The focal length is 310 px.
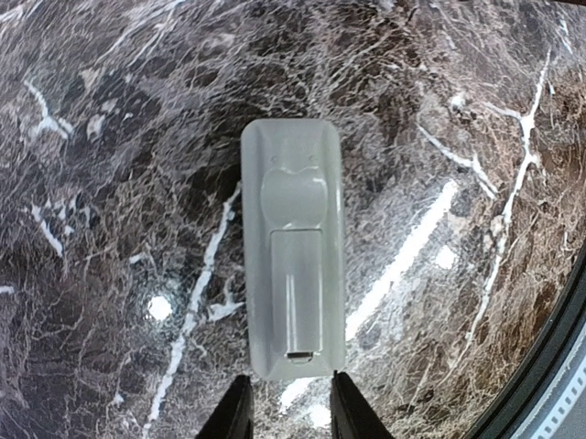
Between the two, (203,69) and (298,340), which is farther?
(203,69)

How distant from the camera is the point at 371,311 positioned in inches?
6.58

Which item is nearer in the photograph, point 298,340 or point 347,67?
point 298,340

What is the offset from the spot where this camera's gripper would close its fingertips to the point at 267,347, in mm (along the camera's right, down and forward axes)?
(-11, 8, 52)

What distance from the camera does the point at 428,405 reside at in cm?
16.9

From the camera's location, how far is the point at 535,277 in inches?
6.90

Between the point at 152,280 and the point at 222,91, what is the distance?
11.1 centimetres

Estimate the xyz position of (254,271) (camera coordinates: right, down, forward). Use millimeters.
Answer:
(-14, 23, 145)

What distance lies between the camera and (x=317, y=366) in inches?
5.70

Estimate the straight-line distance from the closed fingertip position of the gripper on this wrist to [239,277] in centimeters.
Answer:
7.9

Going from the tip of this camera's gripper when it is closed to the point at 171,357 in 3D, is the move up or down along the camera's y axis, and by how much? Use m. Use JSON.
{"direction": "down", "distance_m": 0.024}

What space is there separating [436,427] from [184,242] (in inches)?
8.19

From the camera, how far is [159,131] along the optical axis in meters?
0.161

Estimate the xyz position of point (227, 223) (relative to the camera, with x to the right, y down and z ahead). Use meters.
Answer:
(-0.030, 0.001, 0.163)

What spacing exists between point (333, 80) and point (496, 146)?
118 mm

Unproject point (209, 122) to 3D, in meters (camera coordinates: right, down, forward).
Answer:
(-0.041, -0.054, 0.162)

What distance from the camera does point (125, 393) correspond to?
15.8 centimetres

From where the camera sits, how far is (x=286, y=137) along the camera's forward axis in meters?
0.145

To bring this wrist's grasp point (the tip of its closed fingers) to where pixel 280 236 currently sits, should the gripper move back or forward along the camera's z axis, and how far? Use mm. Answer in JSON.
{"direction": "forward", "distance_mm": 49}

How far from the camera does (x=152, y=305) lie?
160 mm

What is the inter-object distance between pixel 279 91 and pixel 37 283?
0.190 metres

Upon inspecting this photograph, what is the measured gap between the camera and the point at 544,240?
6.93 inches

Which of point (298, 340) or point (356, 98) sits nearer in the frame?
point (298, 340)

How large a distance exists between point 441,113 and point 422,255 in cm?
8.8

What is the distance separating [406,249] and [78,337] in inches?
8.04
